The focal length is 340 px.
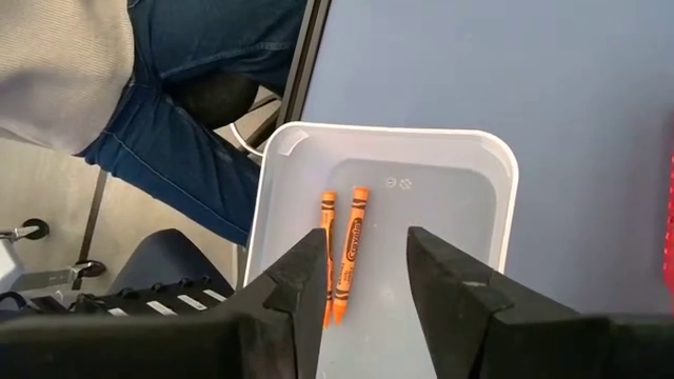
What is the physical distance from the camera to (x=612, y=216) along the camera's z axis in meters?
0.171

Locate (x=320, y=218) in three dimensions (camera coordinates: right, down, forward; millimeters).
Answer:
(-10, 21, 236)

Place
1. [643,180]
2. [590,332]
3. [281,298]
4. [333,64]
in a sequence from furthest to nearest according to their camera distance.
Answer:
[333,64] → [643,180] → [281,298] → [590,332]

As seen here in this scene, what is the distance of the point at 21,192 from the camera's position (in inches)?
76.41

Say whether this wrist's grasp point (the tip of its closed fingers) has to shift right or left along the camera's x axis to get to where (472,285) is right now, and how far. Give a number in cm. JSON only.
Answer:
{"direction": "right", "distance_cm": 1.7}

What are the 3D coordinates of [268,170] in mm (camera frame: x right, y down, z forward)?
(-36, -9, 187)

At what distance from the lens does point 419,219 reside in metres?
0.212

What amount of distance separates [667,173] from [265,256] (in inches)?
8.15

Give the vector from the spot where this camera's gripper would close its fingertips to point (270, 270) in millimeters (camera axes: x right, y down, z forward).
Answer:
(-25, -1, -35)

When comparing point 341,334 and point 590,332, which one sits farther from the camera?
point 341,334

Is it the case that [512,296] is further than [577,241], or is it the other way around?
[577,241]

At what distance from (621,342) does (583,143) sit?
0.180 m

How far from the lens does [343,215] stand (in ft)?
0.766

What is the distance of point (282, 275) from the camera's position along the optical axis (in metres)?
0.072

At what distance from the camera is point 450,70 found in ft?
0.702

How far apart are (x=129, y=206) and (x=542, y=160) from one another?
66.73 inches

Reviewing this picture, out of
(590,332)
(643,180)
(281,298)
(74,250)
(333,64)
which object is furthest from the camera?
(74,250)

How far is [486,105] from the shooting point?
0.203 metres

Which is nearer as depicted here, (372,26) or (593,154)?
(593,154)

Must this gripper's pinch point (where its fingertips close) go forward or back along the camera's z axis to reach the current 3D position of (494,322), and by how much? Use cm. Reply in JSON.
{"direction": "back", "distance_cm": 5.1}

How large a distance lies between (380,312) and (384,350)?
0.023 metres

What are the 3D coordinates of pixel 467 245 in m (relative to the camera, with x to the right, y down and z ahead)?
(0.077, 0.034, 0.198)

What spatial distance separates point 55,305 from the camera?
1.208ft

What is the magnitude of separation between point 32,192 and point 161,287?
2044mm

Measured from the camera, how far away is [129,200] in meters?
1.530

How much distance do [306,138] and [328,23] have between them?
0.115m

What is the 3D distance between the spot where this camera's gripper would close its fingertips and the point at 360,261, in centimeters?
12.1
